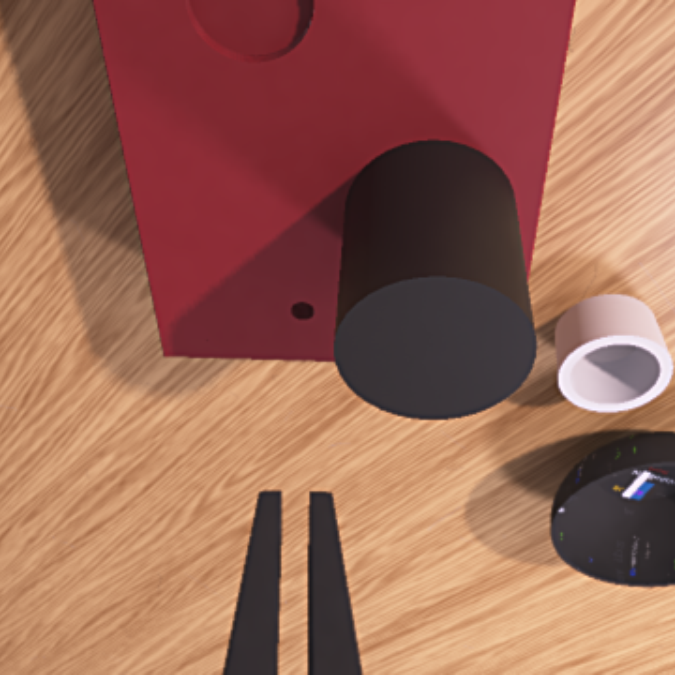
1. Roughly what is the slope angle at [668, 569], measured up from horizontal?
80 deg
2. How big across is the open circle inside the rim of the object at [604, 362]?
3 centimetres
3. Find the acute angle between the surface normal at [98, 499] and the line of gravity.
0 deg
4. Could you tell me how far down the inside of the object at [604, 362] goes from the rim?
2 centimetres
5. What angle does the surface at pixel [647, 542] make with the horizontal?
55 deg
